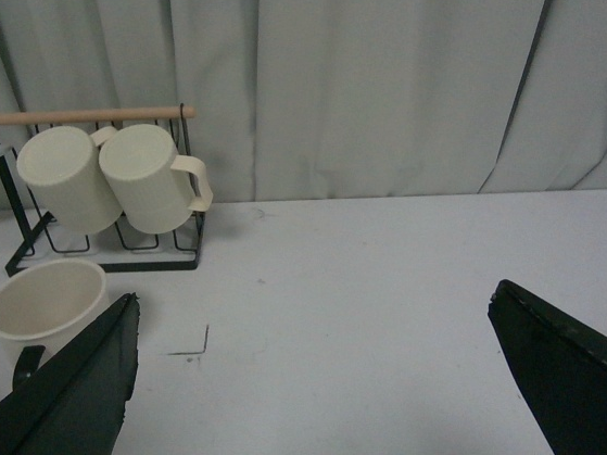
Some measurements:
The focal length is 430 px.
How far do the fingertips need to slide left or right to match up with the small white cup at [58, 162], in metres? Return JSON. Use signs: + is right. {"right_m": -0.205}
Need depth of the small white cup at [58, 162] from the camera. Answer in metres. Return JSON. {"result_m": 0.414}
